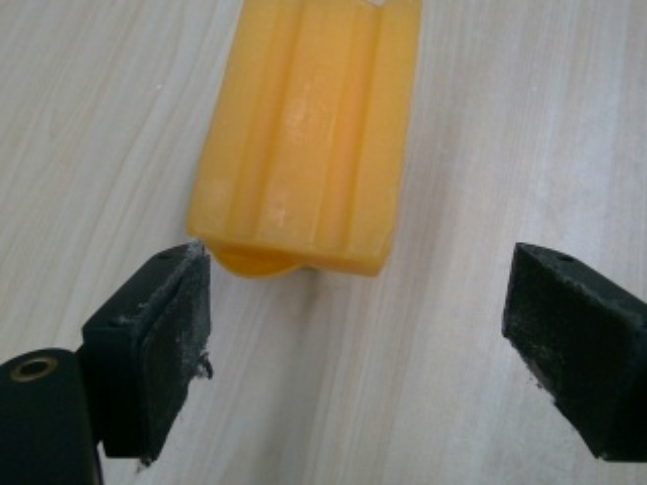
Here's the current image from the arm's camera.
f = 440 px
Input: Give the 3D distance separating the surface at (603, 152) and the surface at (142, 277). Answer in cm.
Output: 24.9 cm
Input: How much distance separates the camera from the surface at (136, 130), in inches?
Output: 10.3 in
